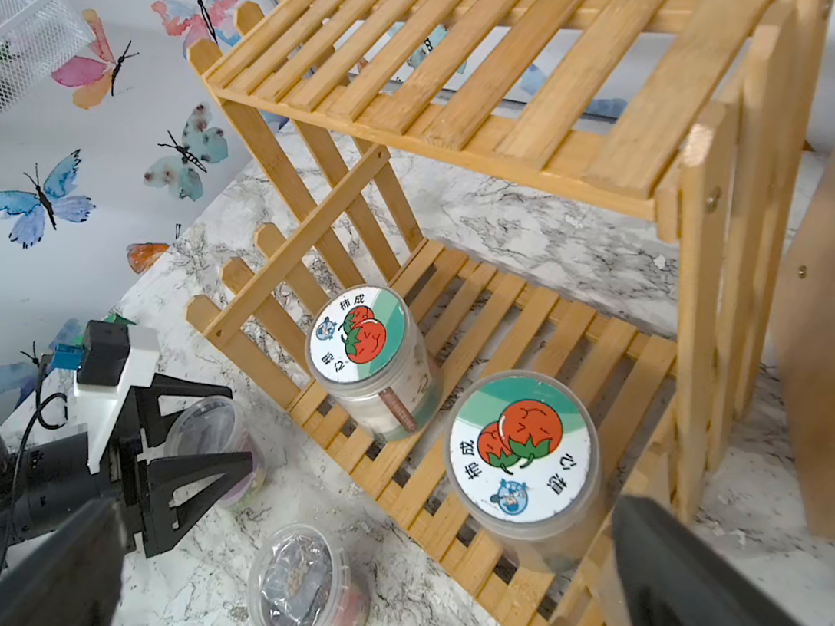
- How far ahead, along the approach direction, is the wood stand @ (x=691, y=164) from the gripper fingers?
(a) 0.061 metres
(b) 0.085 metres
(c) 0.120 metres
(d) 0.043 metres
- (a)
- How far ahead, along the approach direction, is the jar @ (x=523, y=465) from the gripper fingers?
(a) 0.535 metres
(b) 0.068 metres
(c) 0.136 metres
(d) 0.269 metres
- (c)
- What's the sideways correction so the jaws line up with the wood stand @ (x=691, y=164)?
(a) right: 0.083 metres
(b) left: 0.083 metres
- (a)
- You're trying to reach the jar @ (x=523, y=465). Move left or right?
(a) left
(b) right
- (b)
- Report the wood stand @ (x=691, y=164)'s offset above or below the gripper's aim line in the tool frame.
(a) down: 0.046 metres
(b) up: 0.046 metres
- (b)
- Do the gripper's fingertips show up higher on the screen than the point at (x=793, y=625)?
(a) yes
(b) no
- (a)
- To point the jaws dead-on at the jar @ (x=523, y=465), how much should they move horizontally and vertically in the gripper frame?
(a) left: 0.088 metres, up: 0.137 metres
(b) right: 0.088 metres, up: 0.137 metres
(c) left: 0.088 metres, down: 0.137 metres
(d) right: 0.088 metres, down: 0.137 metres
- (d)
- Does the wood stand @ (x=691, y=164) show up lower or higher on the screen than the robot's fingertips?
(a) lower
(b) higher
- (b)
